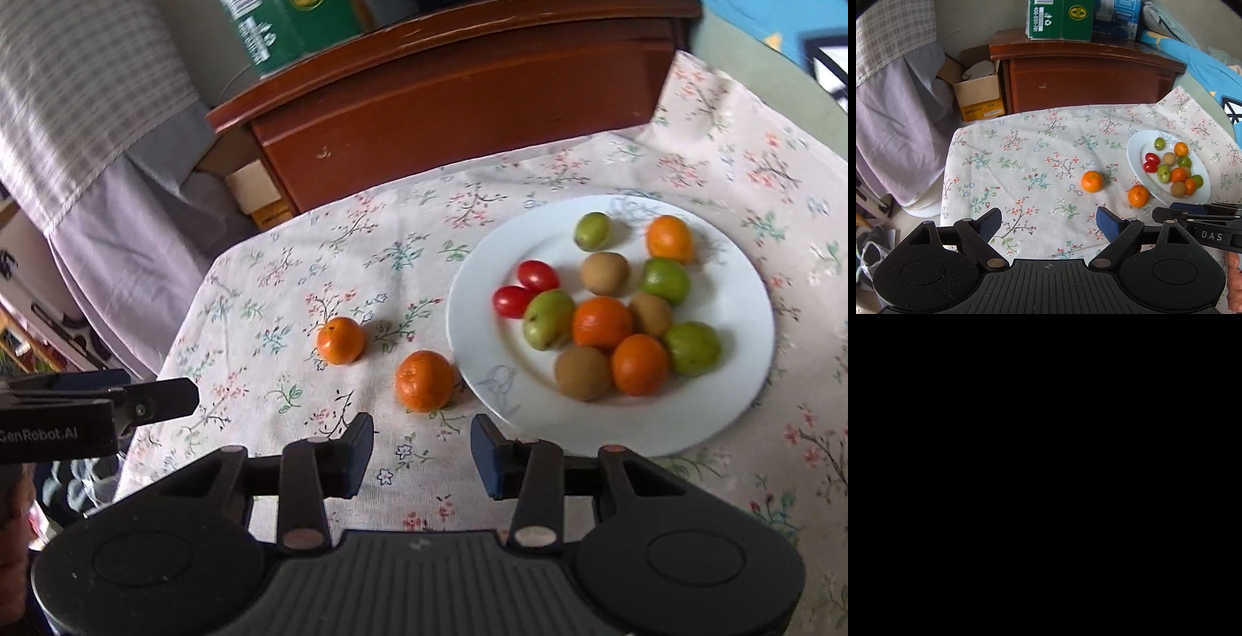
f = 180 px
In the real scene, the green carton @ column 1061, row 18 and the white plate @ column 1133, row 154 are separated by 276 mm, point to point.
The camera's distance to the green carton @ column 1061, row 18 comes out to 233 mm.
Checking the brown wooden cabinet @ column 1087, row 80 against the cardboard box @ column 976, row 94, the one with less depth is the brown wooden cabinet.
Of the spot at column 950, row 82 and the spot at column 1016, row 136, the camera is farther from the spot at column 950, row 82.
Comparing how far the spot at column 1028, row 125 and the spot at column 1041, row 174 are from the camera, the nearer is the spot at column 1041, row 174.
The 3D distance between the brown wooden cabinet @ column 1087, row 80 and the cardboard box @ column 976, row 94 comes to 290 mm.
